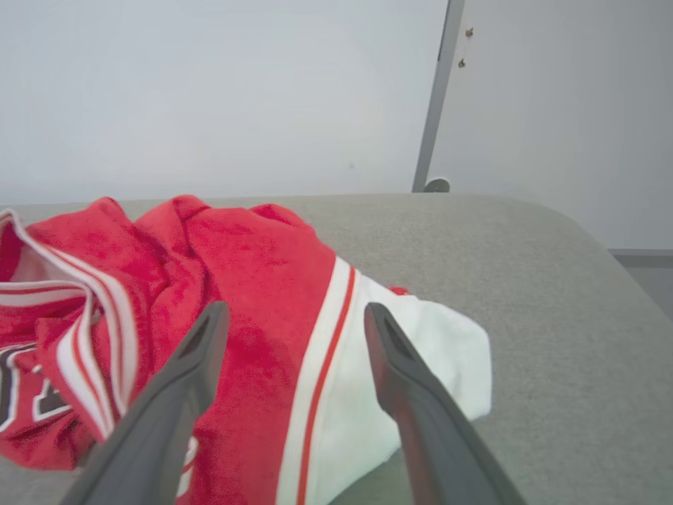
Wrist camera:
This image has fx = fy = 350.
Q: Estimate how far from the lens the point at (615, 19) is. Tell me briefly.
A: Roughly 471 millimetres from the viewpoint.
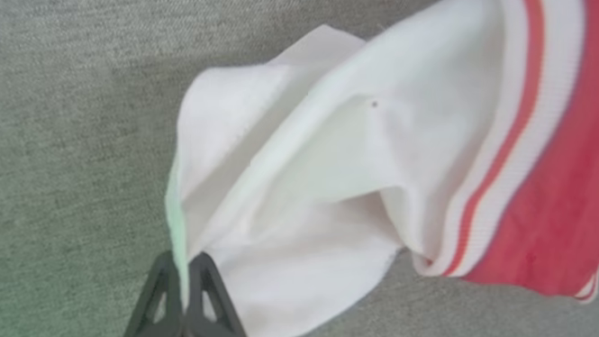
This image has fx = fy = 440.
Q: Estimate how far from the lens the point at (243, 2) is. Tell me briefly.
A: Roughly 166 millimetres from the viewpoint.
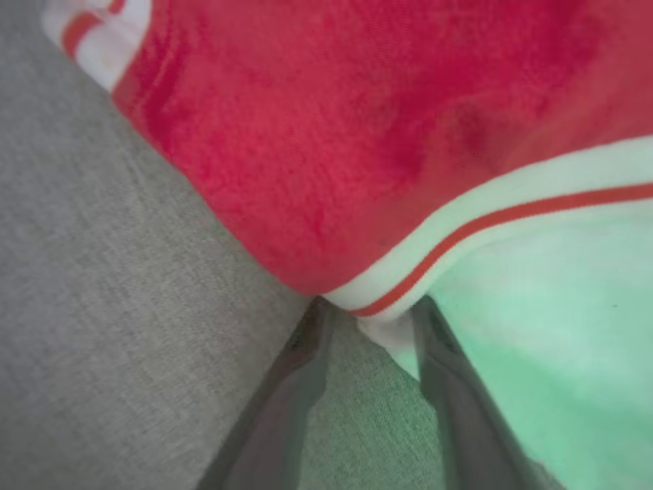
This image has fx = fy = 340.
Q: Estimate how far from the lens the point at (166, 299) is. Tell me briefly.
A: Roughly 105 millimetres from the viewpoint.
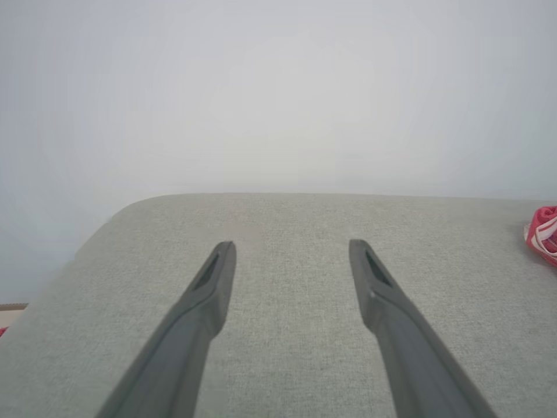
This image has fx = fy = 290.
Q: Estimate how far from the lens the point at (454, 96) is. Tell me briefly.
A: Roughly 522 millimetres from the viewpoint.
